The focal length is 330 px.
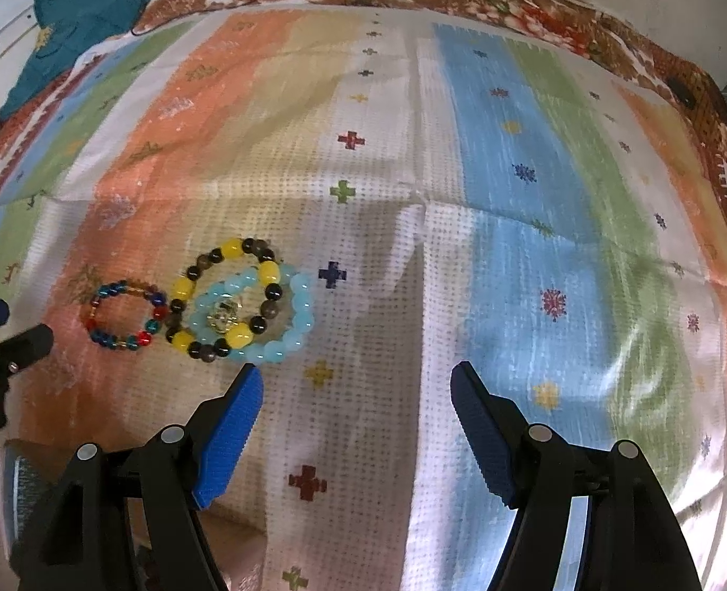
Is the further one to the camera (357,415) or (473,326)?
(473,326)

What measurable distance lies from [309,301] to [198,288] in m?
0.07

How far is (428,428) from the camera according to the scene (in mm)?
152

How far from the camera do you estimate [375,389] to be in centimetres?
16.1

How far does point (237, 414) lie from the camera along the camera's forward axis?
90 millimetres

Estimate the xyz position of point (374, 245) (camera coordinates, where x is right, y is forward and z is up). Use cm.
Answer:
(0.6, 19.2, 2.9)

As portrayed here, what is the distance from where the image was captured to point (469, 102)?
261 millimetres

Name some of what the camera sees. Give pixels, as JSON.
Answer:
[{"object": "yellow-and-dark bracelet", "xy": [225, 303]}, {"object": "pale blue bracelet", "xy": [278, 324]}]

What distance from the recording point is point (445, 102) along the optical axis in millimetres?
257

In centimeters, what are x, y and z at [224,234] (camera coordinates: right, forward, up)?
(-9.0, 19.6, 3.9)

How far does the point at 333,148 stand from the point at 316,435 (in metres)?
0.19

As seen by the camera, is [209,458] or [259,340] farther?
[259,340]

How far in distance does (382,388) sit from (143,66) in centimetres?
50.4

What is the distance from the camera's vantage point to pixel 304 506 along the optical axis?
0.14 meters

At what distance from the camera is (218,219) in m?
0.20

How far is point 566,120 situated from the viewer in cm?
27.4

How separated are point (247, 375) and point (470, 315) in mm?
126

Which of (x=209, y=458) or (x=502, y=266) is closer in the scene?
(x=209, y=458)
